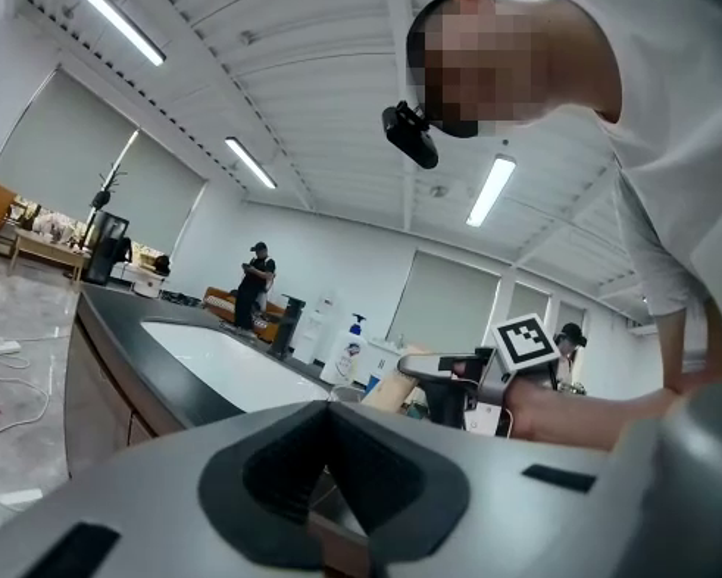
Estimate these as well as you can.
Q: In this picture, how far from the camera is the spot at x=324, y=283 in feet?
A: 9.0
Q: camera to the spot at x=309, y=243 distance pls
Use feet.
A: 9.5
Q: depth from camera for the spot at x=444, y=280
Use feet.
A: 8.7
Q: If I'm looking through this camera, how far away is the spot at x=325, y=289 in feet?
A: 9.0
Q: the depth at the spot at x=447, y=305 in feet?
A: 8.5
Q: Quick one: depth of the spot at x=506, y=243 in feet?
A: 7.7
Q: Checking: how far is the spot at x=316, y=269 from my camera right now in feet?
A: 9.2
